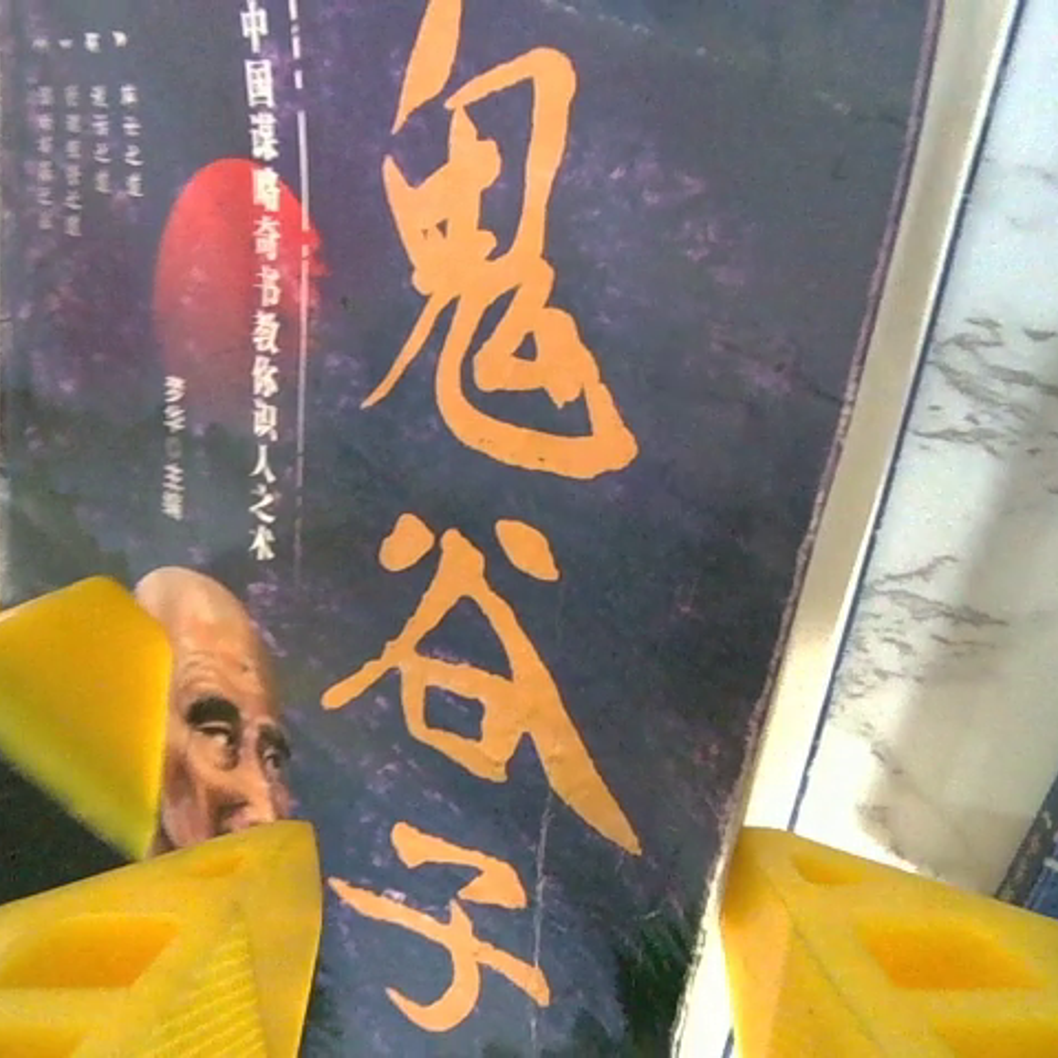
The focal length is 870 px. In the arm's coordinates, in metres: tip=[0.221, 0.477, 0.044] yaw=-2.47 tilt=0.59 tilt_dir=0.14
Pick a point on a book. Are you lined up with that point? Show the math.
Book: pixel (437, 329)
Where the gripper would land: (566, 828)
Gap right in the image ≈ -0.015 m
Gap up in the image ≈ 0.058 m
Image right, in the arm's axes = (cos(yaw), sin(yaw)) = (cos(-2.47), sin(-2.47)) = (-0.783, -0.622)
Image up, in the arm's axes = (-sin(yaw), cos(yaw)) = (0.622, -0.783)
Move = gap right × image right + gap up × image up = -0.015 × (-0.783, -0.622) + 0.058 × (0.622, -0.783) = (0.048, -0.036) m
Target = tip + move = (0.221, 0.477) + (0.048, -0.036) = (0.269, 0.441) m
Length of the move = √(0.048² + (-0.036)²) = 0.060 m
Lined up (within 0.02 m)? 0.060 ≥ 0.02, so no
